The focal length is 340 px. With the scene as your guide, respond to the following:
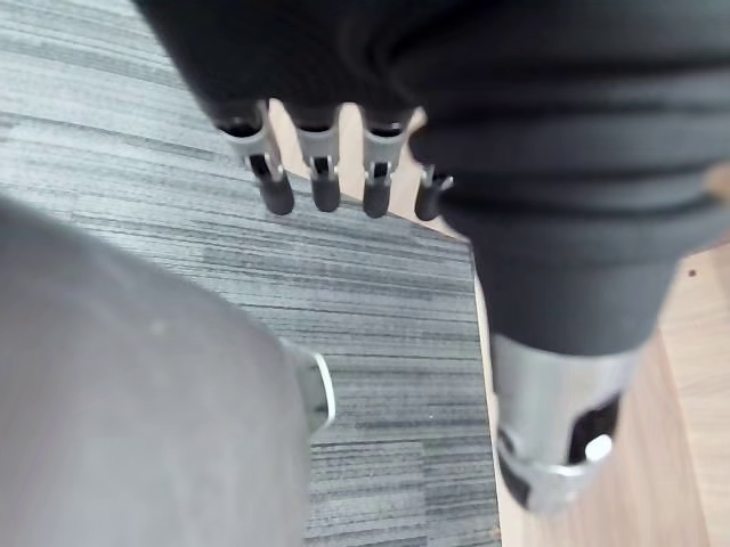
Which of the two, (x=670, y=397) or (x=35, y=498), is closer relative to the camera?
(x=35, y=498)

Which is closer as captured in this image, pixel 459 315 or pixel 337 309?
pixel 337 309

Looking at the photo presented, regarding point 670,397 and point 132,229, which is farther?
point 670,397

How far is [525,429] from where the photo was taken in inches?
2.21

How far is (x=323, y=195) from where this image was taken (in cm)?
15.7

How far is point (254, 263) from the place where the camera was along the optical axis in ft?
1.58

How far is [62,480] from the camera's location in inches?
3.16

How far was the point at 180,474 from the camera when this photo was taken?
9.9 centimetres

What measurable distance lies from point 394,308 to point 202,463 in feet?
1.44

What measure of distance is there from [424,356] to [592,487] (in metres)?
0.28

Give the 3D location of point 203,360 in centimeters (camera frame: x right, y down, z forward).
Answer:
(-6.1, 2.8, 12.3)

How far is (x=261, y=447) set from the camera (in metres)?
0.13

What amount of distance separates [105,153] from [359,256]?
14.49 inches

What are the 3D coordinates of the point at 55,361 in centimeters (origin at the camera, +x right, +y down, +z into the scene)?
(-8.1, 2.0, 8.7)

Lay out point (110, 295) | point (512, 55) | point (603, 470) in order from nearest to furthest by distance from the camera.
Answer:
point (512, 55)
point (110, 295)
point (603, 470)

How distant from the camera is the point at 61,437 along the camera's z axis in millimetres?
82

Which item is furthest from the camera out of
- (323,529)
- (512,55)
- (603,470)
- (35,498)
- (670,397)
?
(670,397)

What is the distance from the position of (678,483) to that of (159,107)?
96.4 centimetres

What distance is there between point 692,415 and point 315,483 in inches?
23.62

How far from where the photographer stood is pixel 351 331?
1.646ft

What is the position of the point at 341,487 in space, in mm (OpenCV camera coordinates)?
(-42, 260, 439)

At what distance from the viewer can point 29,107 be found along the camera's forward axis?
442mm

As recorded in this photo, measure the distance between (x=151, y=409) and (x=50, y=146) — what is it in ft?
1.74
